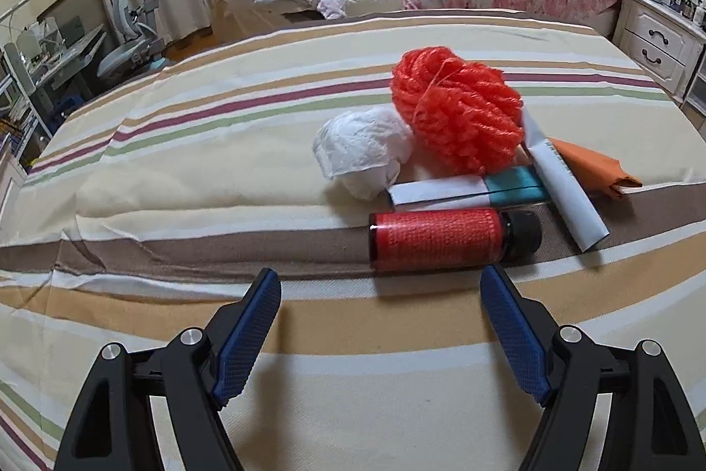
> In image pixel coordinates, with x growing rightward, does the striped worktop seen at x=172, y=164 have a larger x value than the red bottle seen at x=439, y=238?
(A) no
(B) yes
A
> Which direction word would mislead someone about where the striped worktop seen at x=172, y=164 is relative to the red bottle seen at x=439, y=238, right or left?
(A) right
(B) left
A
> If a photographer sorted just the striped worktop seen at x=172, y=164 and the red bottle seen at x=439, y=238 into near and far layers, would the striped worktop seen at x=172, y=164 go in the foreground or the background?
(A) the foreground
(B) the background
B
